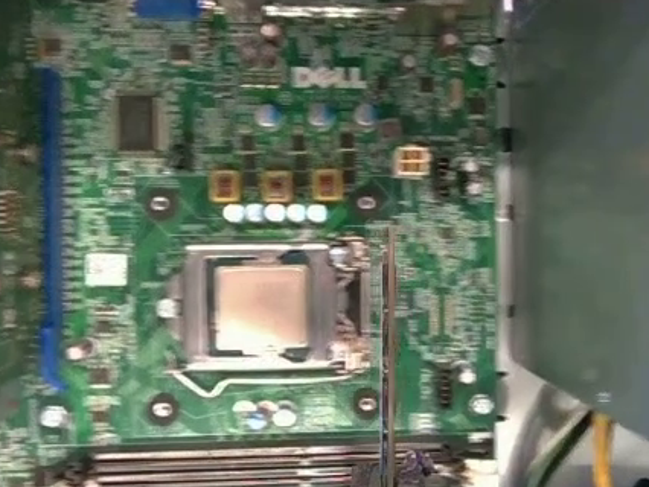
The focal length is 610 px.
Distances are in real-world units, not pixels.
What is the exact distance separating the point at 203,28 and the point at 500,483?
0.683ft

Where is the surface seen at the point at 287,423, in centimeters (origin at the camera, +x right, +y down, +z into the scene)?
(-1.4, 6.7, 22.2)

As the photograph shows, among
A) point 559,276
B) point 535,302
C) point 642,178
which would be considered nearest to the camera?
point 642,178

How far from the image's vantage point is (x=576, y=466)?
0.238 meters

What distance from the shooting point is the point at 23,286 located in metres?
0.194

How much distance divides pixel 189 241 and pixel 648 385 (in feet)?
0.506

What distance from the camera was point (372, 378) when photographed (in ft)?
0.732

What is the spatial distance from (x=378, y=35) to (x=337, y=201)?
6.4 centimetres

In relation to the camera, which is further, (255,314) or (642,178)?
(255,314)

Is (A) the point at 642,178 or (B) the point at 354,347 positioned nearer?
(A) the point at 642,178

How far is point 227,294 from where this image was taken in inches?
8.59

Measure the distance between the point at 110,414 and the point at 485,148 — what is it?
0.556ft

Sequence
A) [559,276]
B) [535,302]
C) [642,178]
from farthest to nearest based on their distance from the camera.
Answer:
[535,302], [559,276], [642,178]

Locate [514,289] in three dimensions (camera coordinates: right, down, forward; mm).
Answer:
(74, 18, 234)

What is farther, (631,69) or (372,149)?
(372,149)

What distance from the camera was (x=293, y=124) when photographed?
224mm

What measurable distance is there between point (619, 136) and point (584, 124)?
21 millimetres

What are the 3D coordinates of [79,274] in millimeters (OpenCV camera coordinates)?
(-88, 11, 221)

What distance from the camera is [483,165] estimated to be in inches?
8.86

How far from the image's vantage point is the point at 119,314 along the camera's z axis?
0.221 meters

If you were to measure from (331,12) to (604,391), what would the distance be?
0.159 m

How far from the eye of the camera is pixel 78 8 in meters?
0.221

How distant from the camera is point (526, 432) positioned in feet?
0.775
